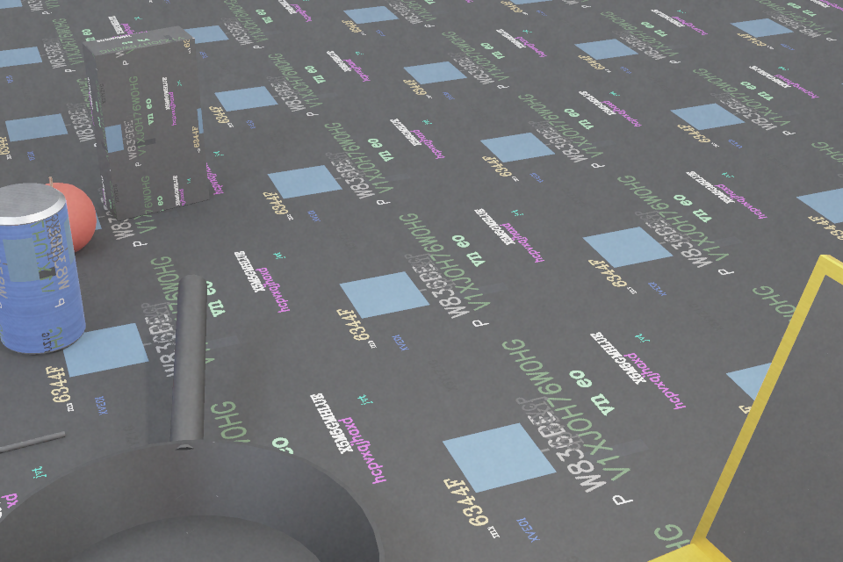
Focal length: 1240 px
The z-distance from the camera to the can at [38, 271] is 93.1cm.
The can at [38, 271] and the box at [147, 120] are 25.0cm apart.
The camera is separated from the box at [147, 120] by 113.5cm.
